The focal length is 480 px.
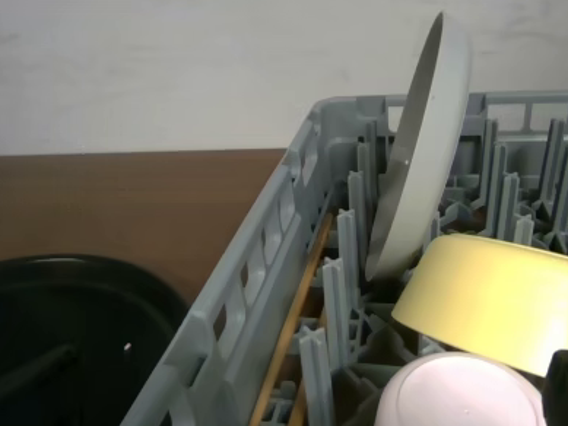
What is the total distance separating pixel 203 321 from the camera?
226 millimetres

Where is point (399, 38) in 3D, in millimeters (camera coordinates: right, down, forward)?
(137, -207, 547)

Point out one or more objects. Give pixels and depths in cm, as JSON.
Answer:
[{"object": "pink cup", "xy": [457, 412], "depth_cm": 15.2}]

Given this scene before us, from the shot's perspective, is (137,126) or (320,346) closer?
(320,346)

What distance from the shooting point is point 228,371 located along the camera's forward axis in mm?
248

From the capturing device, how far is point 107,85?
65.4 cm

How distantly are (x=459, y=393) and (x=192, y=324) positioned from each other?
4.71 inches

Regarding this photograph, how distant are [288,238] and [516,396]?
0.203 metres

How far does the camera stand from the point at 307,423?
0.259 m

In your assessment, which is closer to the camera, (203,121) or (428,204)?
(428,204)

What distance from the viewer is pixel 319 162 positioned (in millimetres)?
440

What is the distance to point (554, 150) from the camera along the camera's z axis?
40.0cm

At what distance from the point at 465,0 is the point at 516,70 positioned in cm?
10.4

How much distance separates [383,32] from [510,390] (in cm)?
48.0

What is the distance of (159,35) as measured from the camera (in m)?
0.604

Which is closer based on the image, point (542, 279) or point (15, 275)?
point (542, 279)

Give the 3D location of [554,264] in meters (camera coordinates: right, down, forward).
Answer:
(0.113, 0.022, 0.192)

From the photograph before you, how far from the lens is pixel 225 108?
0.638 metres
